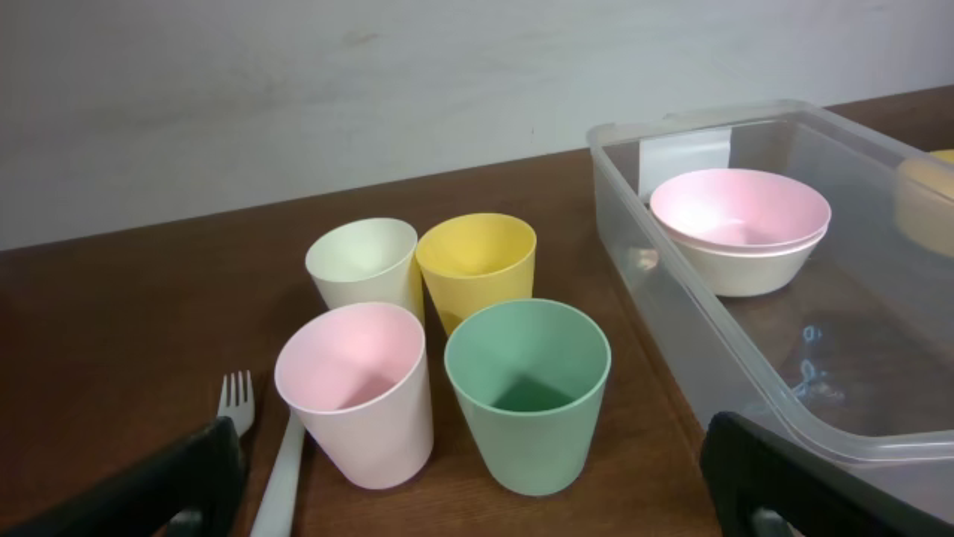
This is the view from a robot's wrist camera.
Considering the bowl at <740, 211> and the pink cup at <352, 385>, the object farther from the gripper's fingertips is the bowl.
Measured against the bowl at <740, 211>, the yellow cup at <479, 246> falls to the left in the image.
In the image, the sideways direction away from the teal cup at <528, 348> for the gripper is left.
